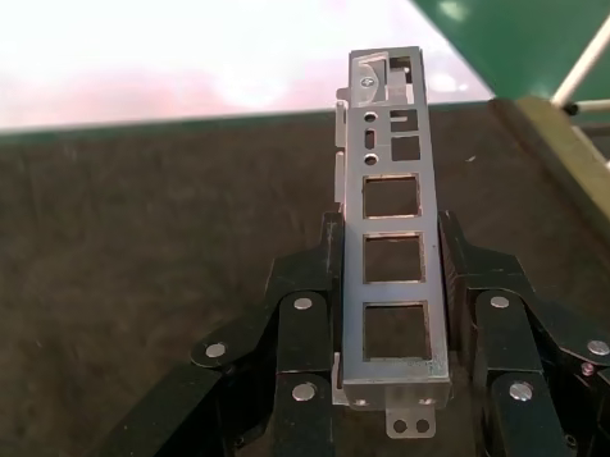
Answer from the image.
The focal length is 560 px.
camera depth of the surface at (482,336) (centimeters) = 11
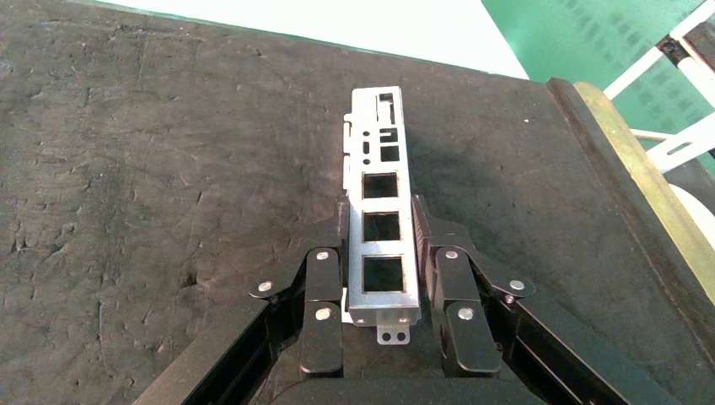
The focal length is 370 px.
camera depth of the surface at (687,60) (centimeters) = 76
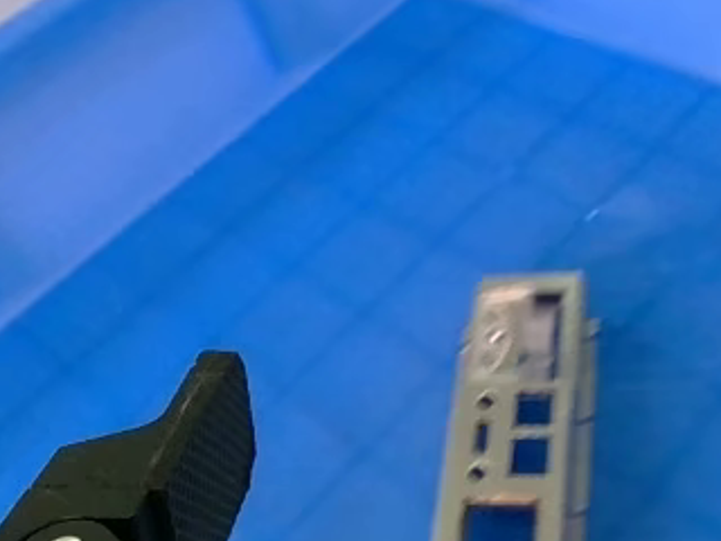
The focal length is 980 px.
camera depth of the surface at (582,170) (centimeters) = 33
